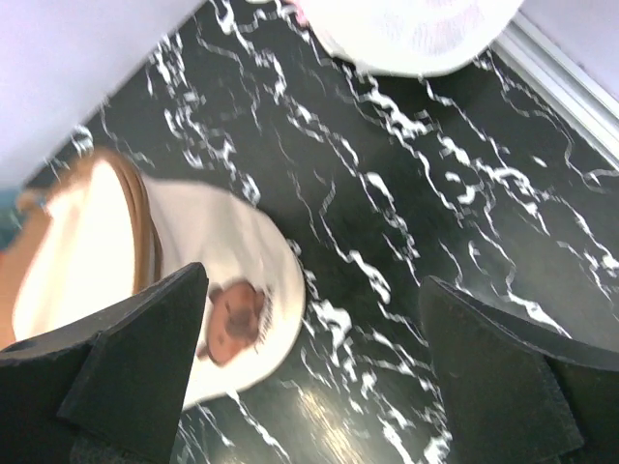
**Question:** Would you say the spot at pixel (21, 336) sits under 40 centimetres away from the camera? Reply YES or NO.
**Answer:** YES

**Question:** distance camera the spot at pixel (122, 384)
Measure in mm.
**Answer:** Depth: 86 millimetres.

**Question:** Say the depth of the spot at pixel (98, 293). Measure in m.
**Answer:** Around 0.216 metres.

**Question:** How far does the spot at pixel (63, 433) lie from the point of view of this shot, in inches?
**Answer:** It's 2.6 inches away.

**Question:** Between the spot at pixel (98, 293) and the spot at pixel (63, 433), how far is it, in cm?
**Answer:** It's about 16.9 centimetres.

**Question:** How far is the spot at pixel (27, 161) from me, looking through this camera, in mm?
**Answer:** Maybe 442 millimetres.

